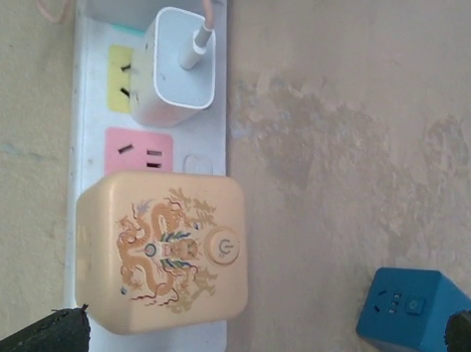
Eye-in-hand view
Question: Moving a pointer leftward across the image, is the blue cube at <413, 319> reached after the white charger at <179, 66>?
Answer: no

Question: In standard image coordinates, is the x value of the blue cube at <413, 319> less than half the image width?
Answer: no

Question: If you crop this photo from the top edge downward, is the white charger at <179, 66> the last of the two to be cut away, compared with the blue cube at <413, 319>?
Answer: no

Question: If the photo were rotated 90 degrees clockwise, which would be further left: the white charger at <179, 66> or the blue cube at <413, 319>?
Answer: the blue cube

